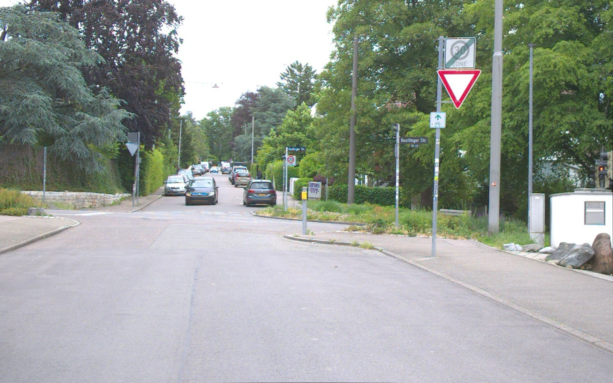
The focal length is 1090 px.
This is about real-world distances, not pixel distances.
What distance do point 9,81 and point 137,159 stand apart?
84.9 feet

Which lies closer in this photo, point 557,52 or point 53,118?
point 557,52

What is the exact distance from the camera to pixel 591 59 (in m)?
43.0

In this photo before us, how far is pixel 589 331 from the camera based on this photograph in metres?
11.0

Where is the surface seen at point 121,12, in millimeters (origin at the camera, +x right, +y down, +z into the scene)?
(-11689, -11096, 69956)

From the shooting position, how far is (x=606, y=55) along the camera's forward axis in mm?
43235

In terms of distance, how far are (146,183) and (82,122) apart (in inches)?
853

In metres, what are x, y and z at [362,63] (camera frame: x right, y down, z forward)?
(3.01, -6.42, 57.02)

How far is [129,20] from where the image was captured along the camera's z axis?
70467mm

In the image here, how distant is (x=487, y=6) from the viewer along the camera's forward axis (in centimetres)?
4845

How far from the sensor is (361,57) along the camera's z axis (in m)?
58.4

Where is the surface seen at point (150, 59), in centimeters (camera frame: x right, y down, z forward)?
(-1082, -898, 7704)

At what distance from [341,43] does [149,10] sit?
15738 millimetres

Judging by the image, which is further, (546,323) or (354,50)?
(354,50)

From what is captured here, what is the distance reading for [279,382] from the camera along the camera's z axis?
8.12 m

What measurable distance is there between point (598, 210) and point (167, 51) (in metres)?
51.7

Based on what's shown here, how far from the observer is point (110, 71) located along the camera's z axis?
70.6m

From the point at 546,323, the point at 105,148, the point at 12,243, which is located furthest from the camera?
the point at 105,148

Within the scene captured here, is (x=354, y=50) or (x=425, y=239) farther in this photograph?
(x=354, y=50)

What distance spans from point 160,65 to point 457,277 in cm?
5857

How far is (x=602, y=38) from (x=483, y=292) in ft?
109

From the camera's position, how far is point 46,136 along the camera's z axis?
55.7m

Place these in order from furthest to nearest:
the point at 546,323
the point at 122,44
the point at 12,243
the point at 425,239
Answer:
1. the point at 122,44
2. the point at 425,239
3. the point at 12,243
4. the point at 546,323
